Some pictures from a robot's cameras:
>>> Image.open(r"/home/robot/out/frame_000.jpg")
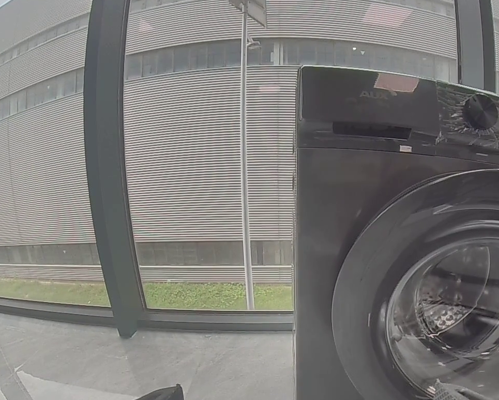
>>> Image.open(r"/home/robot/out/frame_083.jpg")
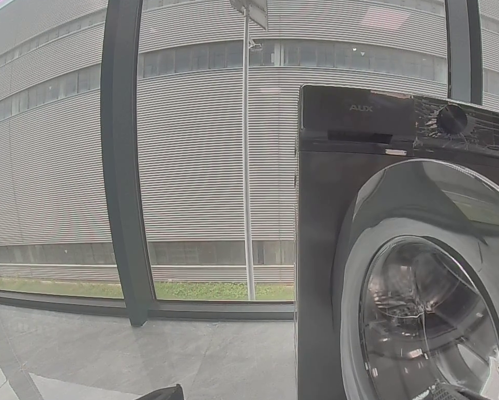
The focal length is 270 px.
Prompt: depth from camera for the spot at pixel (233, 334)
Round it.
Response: 106 cm.

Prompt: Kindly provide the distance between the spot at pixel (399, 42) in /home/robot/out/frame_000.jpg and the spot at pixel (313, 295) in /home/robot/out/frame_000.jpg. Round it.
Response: 105 cm.

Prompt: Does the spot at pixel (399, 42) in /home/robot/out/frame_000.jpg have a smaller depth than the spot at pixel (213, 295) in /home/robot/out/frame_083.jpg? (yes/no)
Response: Yes.

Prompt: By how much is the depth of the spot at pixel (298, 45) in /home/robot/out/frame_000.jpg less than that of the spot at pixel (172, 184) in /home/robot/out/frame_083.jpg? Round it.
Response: 24 cm.

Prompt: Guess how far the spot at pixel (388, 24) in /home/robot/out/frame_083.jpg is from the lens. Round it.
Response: 98 cm.

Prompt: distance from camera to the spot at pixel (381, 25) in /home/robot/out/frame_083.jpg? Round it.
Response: 99 cm.

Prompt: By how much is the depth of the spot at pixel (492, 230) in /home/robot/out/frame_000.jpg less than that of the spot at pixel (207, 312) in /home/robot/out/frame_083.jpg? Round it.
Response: 86 cm.

